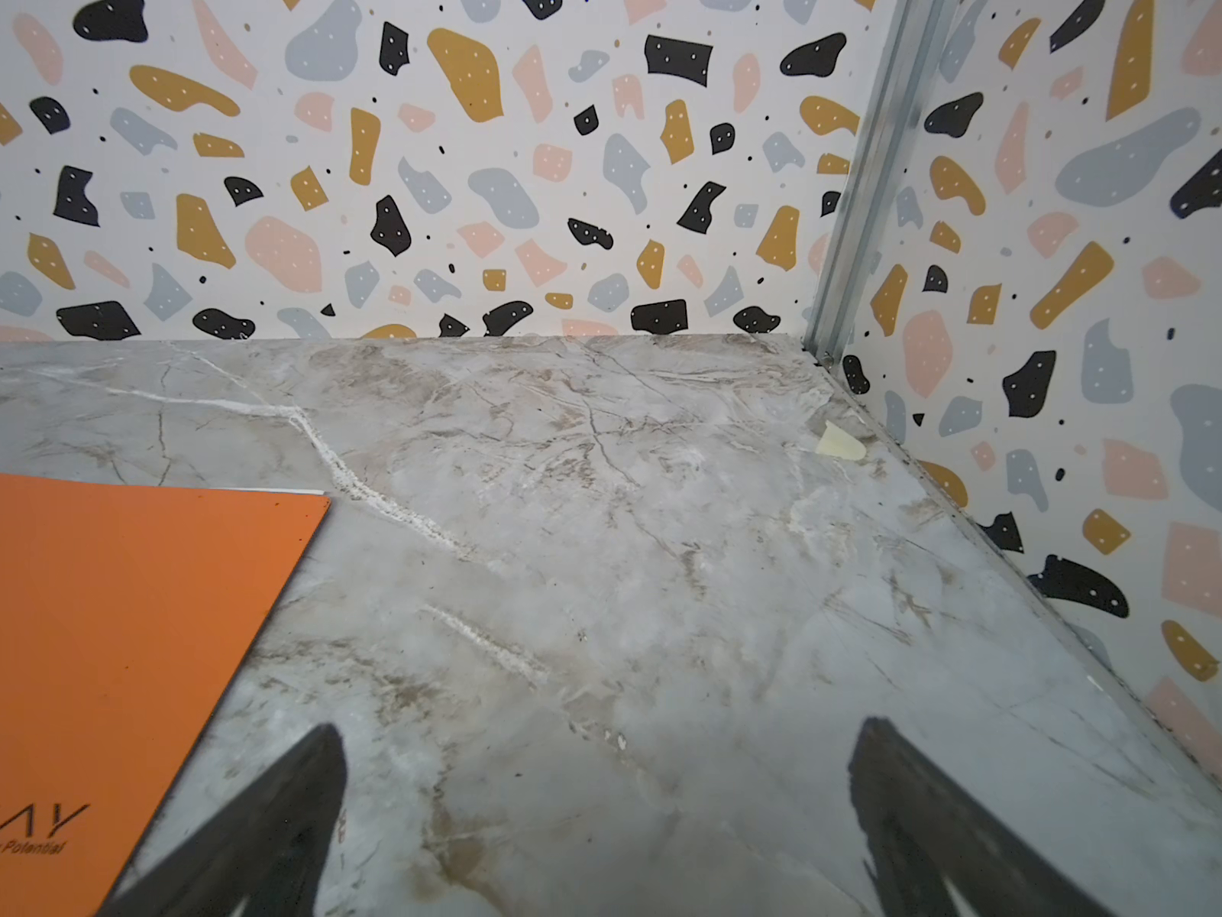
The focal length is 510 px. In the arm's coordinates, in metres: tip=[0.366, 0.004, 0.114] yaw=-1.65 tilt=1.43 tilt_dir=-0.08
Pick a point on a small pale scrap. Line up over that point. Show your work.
Small pale scrap: pixel (838, 442)
Where the gripper would land: below the image
Offset right in the image: about 0.170 m
Offset up in the image: about 0.245 m
Image right, in the arm's axes = (cos(yaw), sin(yaw)) = (cos(-1.65), sin(-1.65)) = (-0.079, -0.997)
Image up, in the arm's axes = (-sin(yaw), cos(yaw)) = (0.997, -0.079)
Move = offset right * image right + offset up * image up = 0.170 * (-0.079, -0.997) + 0.245 * (0.997, -0.079) = (0.231, -0.189) m
New position = tip + move = (0.366, 0.004) + (0.231, -0.189) = (0.597, -0.185) m
Distance to move = sqrt(0.231^2 + (-0.189)^2) = 0.298 m
Lined up before moving (within 0.02 m)? 0.298 >= 0.02, so no
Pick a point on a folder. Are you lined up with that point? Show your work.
Folder: pixel (52, 635)
Where the gripper would land: below the image
Offset right in the image: about -0.225 m
Offset up in the image: about 0.088 m
Image right, in the arm's axes = (cos(yaw), sin(yaw)) = (cos(-1.65), sin(-1.65)) = (-0.079, -0.997)
Image up, in the arm's axes = (-sin(yaw), cos(yaw)) = (0.997, -0.079)
Move = offset right * image right + offset up * image up = -0.225 * (-0.079, -0.997) + 0.088 * (0.997, -0.079) = (0.106, 0.217) m
New position = tip + move = (0.366, 0.004) + (0.106, 0.217) = (0.472, 0.221) m
Distance to move = sqrt(0.106^2 + 0.217^2) = 0.242 m
Lined up (within 0.02 m)? 0.242 >= 0.02, so no
